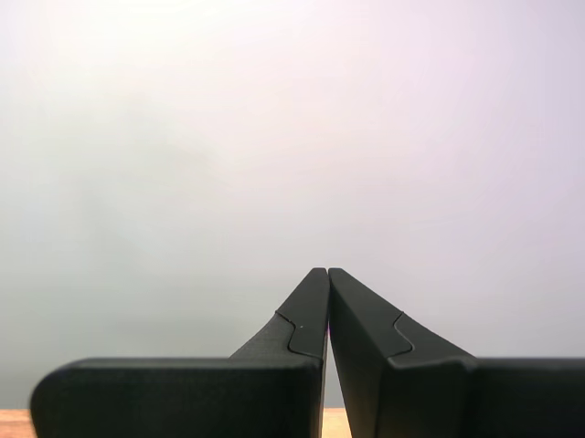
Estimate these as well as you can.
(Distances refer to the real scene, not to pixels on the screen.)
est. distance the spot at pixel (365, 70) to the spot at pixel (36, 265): 96.3 centimeters
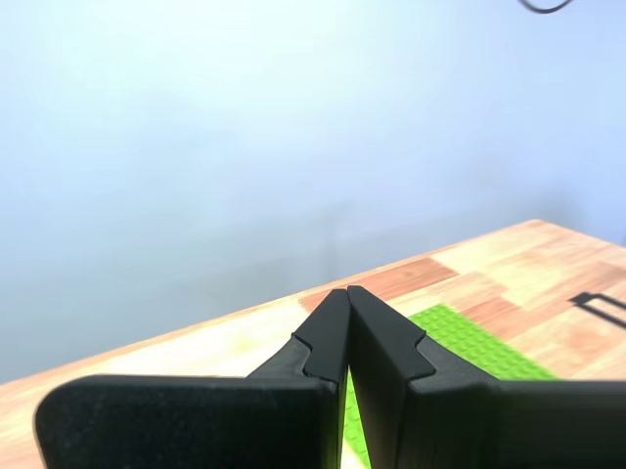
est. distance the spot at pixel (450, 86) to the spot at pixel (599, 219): 146.9 centimeters
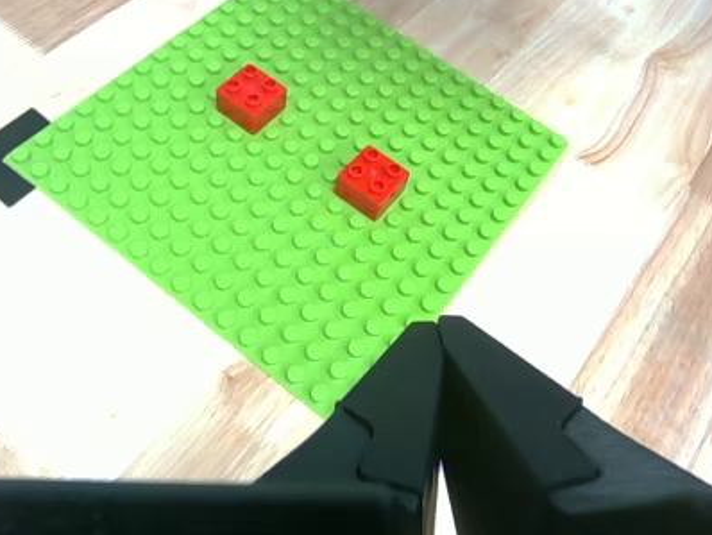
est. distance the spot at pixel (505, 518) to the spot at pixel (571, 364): 34.6 centimeters
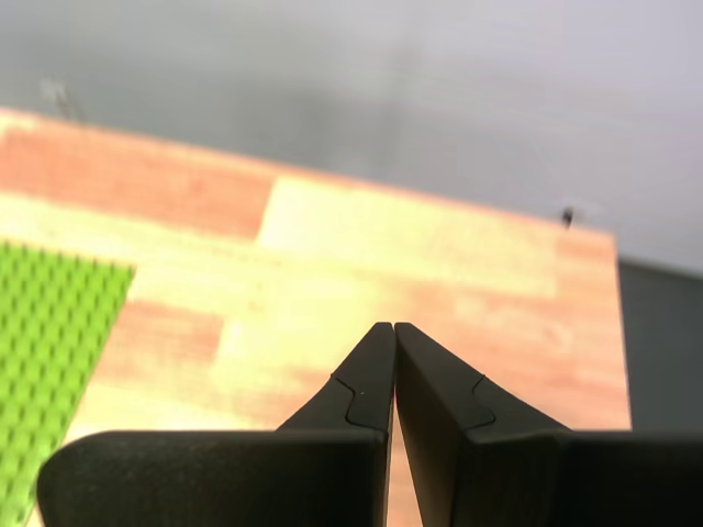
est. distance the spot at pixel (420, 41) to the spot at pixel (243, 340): 74.3 centimeters
